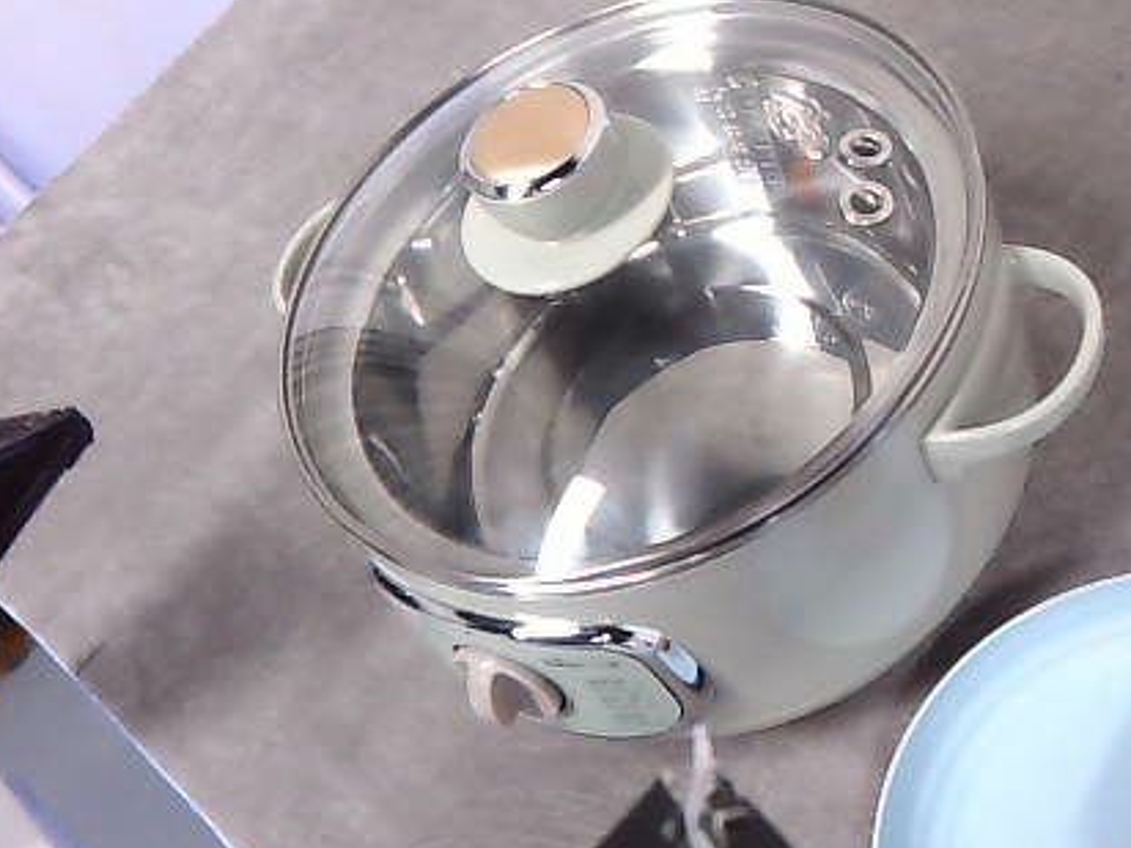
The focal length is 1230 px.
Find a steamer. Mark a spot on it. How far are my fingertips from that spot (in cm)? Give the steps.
Where the fingertips would meet: pixel (693, 805), depth ≈ 13.4 cm
Steamer: pixel (701, 599), depth ≈ 35.9 cm
Forward = object depth - fingertip depth = 35.9 - 13.4 = 22.5 cm
Right of the fingertips ≈ 0.2 cm
Down from the fingertips ≈ -1.6 cm
Distance = sqrt(forward^2 + right^2 + down^2) = sqrt(22.5^2 + 0.2^2 + (-1.6)^2) = 22.6 cm
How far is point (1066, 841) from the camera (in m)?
0.401
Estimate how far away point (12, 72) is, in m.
1.310
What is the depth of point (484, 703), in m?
0.405
